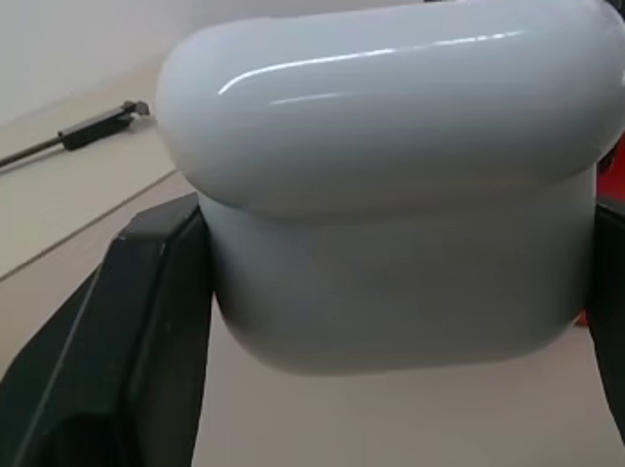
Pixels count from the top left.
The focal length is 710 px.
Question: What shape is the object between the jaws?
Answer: It is a wide, rounded block with smoothly curved ends and edges.

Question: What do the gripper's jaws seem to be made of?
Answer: They seem to be made of black plastic or rubber.

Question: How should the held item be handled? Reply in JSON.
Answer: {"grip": "hold by both ends", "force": "gentle but firm", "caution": "the glossy surface may slip or scratch"}

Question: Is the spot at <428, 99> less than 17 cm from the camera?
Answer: Yep

